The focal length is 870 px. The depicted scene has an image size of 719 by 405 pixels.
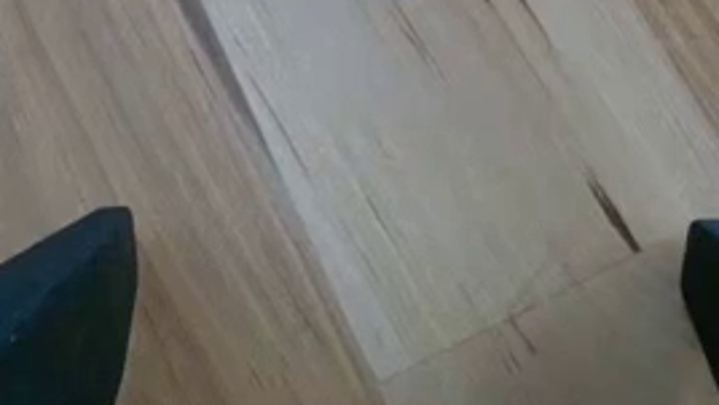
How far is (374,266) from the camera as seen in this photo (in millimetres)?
120

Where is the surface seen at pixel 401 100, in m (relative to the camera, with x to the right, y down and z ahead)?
(0.006, -0.015, 0.124)

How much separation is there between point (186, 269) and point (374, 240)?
0.087 ft

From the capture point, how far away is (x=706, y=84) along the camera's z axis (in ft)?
0.397

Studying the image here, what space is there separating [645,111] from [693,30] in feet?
0.046

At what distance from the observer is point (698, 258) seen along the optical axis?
0.352 feet

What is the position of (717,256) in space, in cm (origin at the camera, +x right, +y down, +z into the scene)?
(4.1, 0.6, 10.3)

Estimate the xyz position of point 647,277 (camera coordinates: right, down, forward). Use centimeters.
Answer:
(3.8, 1.0, 11.7)

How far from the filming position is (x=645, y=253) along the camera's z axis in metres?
0.118

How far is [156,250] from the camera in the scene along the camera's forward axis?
0.123 m

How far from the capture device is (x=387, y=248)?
121 mm

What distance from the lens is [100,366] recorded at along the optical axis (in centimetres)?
9.2

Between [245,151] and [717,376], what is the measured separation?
67 millimetres

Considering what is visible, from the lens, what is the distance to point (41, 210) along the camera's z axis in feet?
0.412

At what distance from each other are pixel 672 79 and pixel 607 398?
44mm

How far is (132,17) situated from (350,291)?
53 mm

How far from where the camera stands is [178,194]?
0.407 ft
